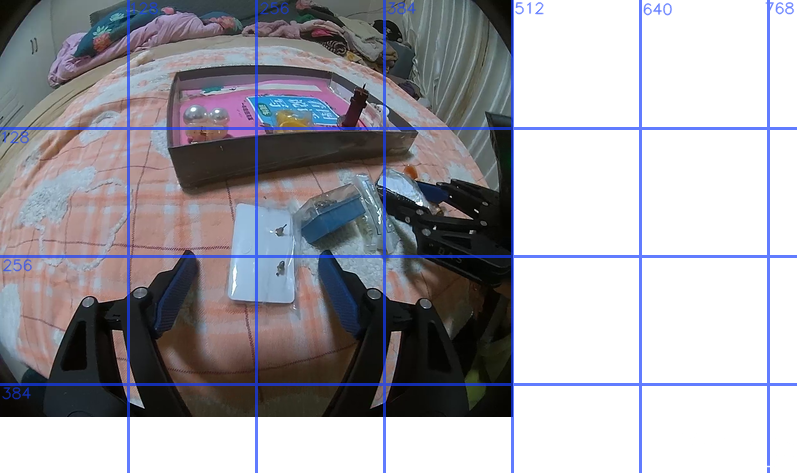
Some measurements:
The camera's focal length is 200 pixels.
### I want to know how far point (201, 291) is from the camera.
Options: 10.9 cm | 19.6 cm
10.9 cm

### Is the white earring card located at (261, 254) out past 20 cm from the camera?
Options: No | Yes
No

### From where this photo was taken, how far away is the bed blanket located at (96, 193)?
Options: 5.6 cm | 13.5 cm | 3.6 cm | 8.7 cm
13.5 cm

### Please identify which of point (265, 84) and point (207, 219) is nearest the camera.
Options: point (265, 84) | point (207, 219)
point (207, 219)

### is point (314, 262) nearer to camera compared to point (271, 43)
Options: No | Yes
Yes

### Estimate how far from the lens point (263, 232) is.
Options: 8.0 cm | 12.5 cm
12.5 cm

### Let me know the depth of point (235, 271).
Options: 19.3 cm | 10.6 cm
10.6 cm

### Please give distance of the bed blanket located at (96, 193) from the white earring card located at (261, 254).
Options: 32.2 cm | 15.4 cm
15.4 cm

